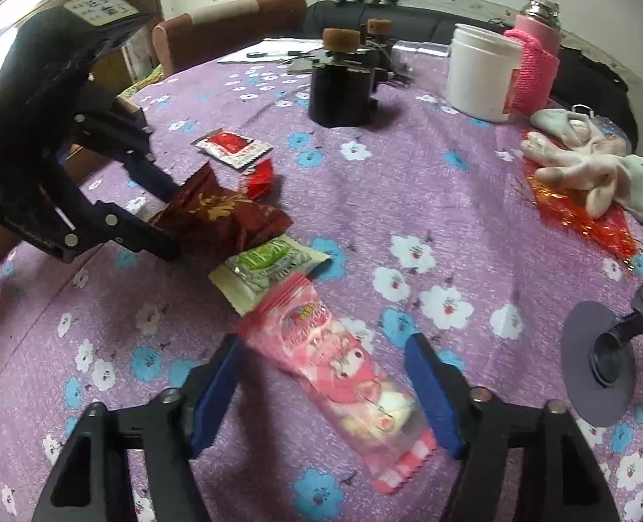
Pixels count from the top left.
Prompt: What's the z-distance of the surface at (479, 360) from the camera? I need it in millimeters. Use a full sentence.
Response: The surface at (479, 360) sits 103 mm from the camera.

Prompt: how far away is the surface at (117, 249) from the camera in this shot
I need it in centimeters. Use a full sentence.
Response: From the lens, the surface at (117, 249) is about 17.1 cm away.

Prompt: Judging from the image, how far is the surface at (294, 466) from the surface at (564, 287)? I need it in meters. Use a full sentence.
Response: The vector from the surface at (294, 466) to the surface at (564, 287) has a length of 0.180 m.

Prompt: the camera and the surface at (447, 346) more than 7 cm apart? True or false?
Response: true

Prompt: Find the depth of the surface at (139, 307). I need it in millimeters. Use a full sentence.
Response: From where the picture was taken, the surface at (139, 307) is about 141 mm away.

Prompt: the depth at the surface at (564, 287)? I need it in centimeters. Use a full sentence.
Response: The camera is separated from the surface at (564, 287) by 12.8 cm.

